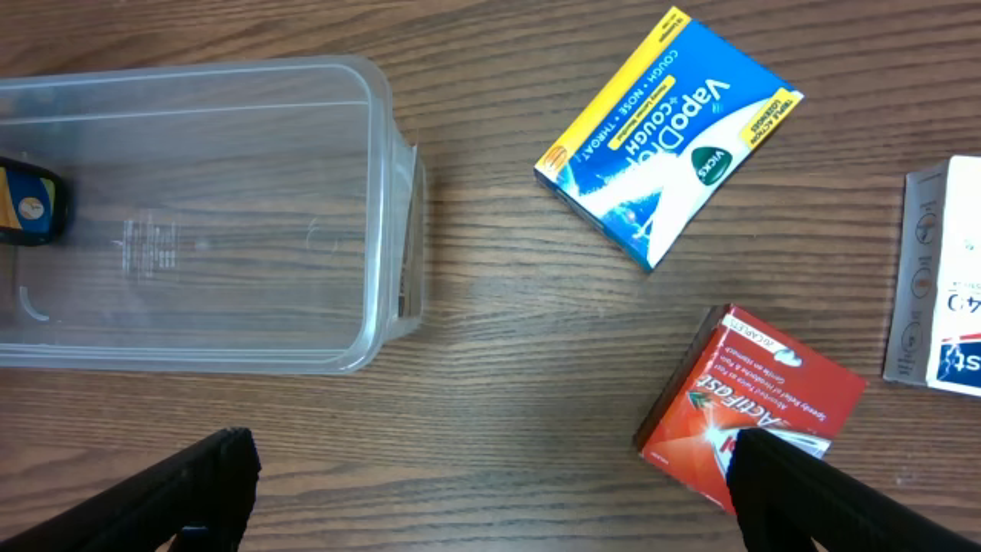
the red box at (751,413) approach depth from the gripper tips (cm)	11.2
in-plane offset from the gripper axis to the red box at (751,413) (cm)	12.3 right, 8.4 down
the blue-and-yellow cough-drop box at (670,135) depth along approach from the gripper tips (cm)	18.4
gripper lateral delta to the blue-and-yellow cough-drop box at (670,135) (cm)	9.1 right
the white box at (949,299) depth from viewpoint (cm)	21.8
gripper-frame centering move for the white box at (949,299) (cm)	20.4 right, 3.0 down
